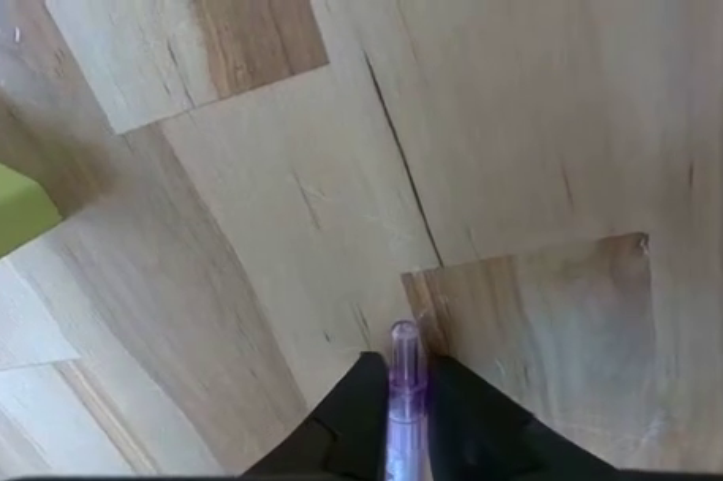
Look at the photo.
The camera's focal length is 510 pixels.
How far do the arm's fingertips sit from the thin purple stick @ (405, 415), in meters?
I'd put it at 0.008 m.
